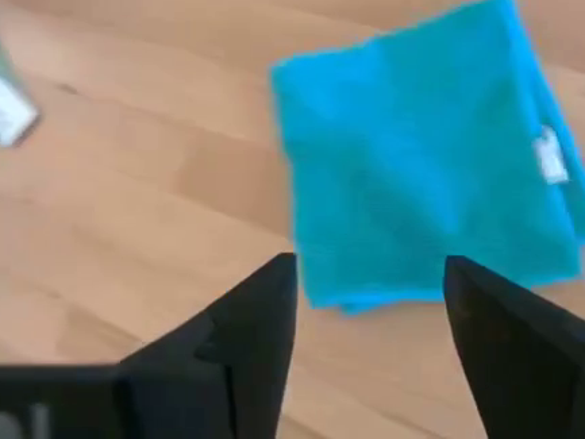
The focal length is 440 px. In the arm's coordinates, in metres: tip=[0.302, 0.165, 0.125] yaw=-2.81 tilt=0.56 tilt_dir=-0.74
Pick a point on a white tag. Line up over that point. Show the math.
White tag: pixel (2, 110)
Going straight down, the gripper lands at: (426, 260)
Gap right in the picture ≈ -0.320 m
Gap up in the picture ≈ 0.110 m
Picture right, in the arm's axes = (cos(yaw), sin(yaw)) = (cos(-2.81), sin(-2.81)) = (-0.946, -0.326)
Picture up, in the arm's axes = (-sin(yaw), cos(yaw)) = (0.326, -0.946)
Move = gap right * picture right + gap up * picture up = -0.320 * (-0.946, -0.326) + 0.110 * (0.326, -0.946) = (0.339, 0.000) m
New position = tip + move = (0.302, 0.165) + (0.339, 0.000) = (0.641, 0.165) m
Distance to move = sqrt(0.339^2 + 0.000^2) = 0.339 m
Already lined up (within 0.02 m)? 0.339 >= 0.02, so no
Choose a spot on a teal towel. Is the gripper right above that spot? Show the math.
Teal towel: pixel (419, 112)
Going straight down, the gripper lands at: (426, 260)
Gap right in the picture ≈ -0.002 m
Gap up in the picture ≈ 0.083 m
Picture right, in the arm's axes = (cos(yaw), sin(yaw)) = (cos(-2.81), sin(-2.81)) = (-0.946, -0.326)
Picture up, in the arm's axes = (-sin(yaw), cos(yaw)) = (0.326, -0.946)
Move = gap right * picture right + gap up * picture up = -0.002 * (-0.946, -0.326) + 0.083 * (0.326, -0.946) = (0.029, -0.078) m
New position = tip + move = (0.302, 0.165) + (0.029, -0.078) = (0.331, 0.087) m
Distance to move = sqrt(0.029^2 + (-0.078)^2) = 0.083 m
Lined up (within 0.02 m)? 0.083 >= 0.02, so no
